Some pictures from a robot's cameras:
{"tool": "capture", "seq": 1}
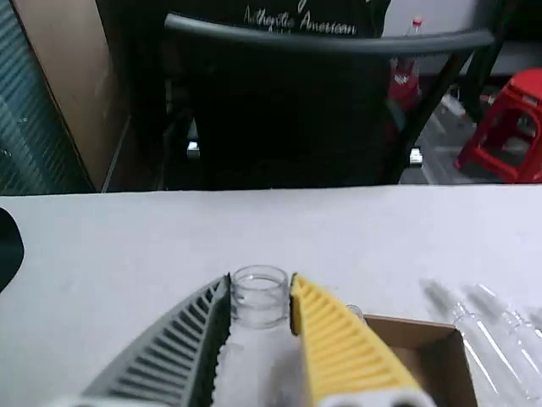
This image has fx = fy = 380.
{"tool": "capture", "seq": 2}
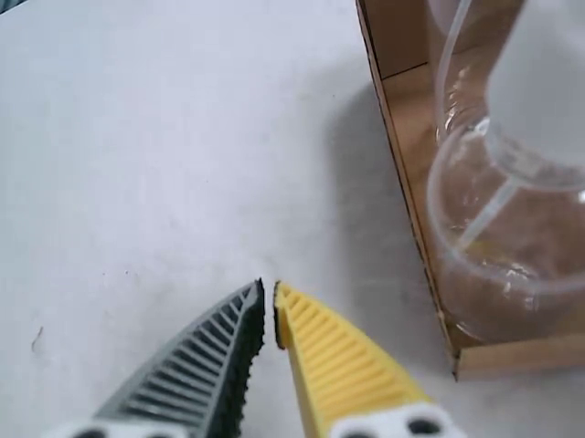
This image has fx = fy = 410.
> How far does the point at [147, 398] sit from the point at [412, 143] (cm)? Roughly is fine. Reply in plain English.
From the point at [412, 143] to the point at [147, 398] it is 16cm.
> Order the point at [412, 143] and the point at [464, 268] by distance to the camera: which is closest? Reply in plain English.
In the depth comparison of the point at [412, 143] and the point at [464, 268], the closer one is the point at [464, 268].
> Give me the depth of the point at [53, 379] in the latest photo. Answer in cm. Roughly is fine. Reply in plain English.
The point at [53, 379] in the latest photo has a depth from the camera of 21cm.
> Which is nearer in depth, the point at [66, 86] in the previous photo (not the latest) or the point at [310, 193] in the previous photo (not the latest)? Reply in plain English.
Of the point at [66, 86] in the previous photo (not the latest) and the point at [310, 193] in the previous photo (not the latest), the camera is closer to the point at [310, 193] in the previous photo (not the latest).
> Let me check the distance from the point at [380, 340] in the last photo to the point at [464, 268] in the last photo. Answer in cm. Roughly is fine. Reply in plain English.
The estimated distance from the point at [464, 268] in the last photo to the point at [380, 340] in the last photo is 4cm.
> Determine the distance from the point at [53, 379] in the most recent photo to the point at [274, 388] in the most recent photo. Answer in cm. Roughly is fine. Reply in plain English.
Going straight from the point at [53, 379] in the most recent photo to the point at [274, 388] in the most recent photo covers 12cm.
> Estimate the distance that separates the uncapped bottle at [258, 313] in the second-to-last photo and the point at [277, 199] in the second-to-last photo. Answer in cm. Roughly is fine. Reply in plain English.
From the uncapped bottle at [258, 313] in the second-to-last photo to the point at [277, 199] in the second-to-last photo it is 44cm.
